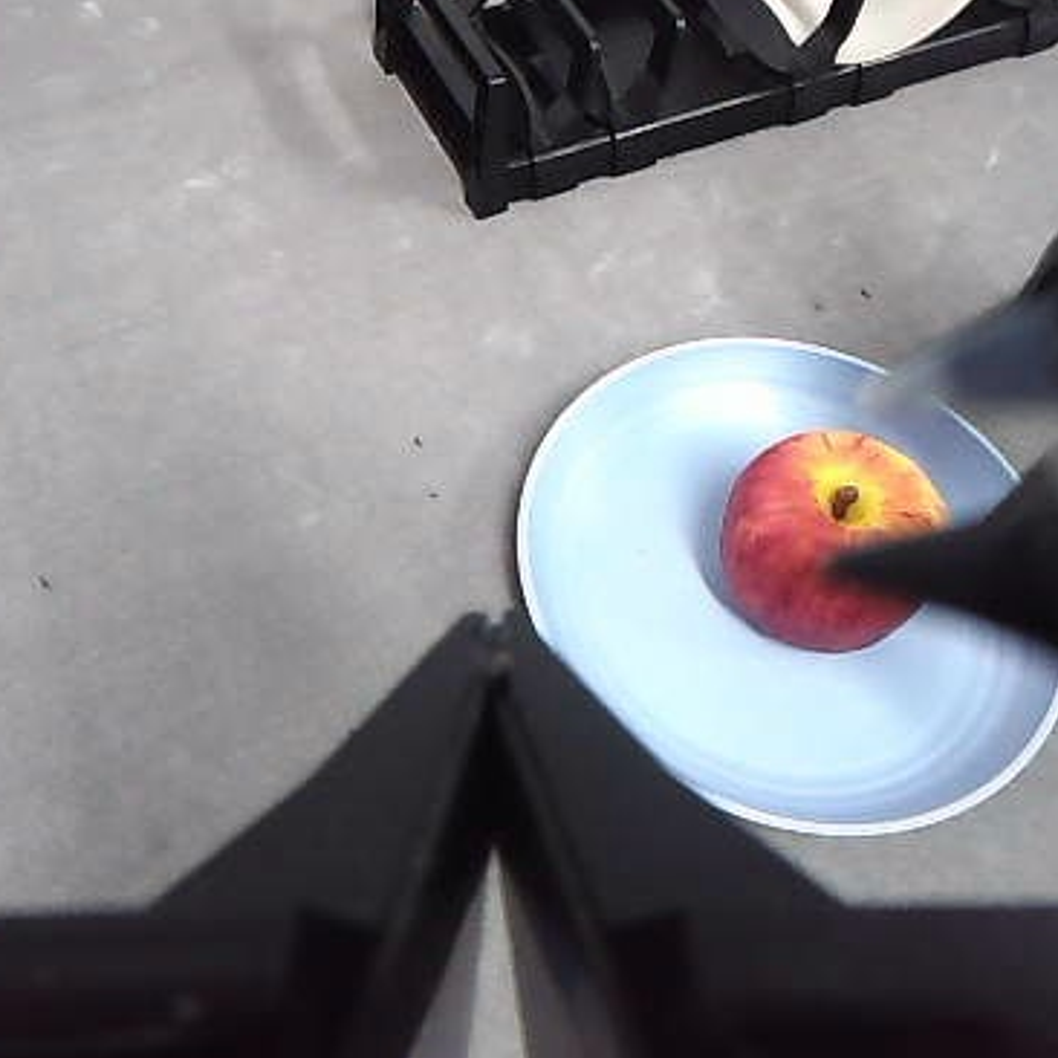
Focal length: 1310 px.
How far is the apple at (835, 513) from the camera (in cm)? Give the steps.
Real size ≈ 7.8 cm
Edges: (790, 643), (864, 434)
Size in pixels = sqrt((864 - 790)^2 + (643 - 434)^2) = 222 px
Distance from the camera = focal length * real size / size in pixels = 1310 * 7.8 / 222 = 46.0 cm
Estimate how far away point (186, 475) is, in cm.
49.4
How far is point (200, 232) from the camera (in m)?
0.57
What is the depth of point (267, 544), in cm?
47.9
